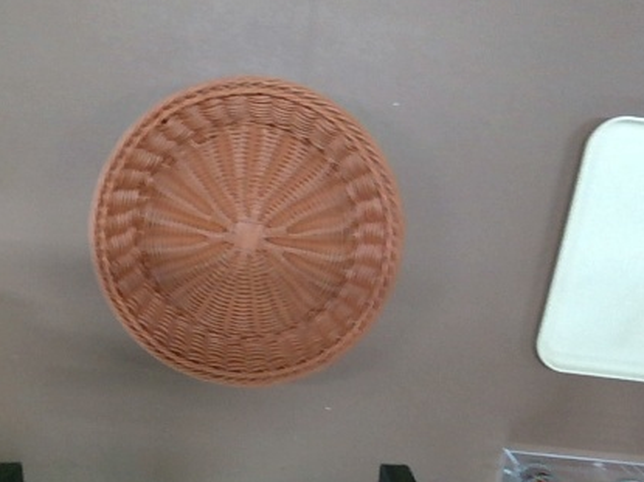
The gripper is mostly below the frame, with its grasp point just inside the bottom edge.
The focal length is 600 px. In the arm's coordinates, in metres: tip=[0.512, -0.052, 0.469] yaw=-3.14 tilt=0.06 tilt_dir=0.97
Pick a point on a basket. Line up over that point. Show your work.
Basket: at (249, 211)
Where the gripper would land: (251, 236)
Gap right in the image ~ -0.002 m
Gap up in the image ~ 0.025 m
Image right, in the arm's axes = (cos(yaw), sin(yaw)) = (cos(-3.14), sin(-3.14)) = (-1.000, -0.002)
Image up, in the arm's axes = (-sin(yaw), cos(yaw)) = (0.002, -1.000)
Move = gap right * image right + gap up * image up = -0.002 * (-1.000, -0.002) + 0.025 * (0.002, -1.000) = (0.002, -0.025) m
New position = tip + move = (0.512, -0.052) + (0.002, -0.025) = (0.514, -0.077) m
Distance to move = sqrt(0.002**2 + (-0.025)**2) = 0.025 m
Lined up already (within 0.02 m)? 0.025 >= 0.02, so no
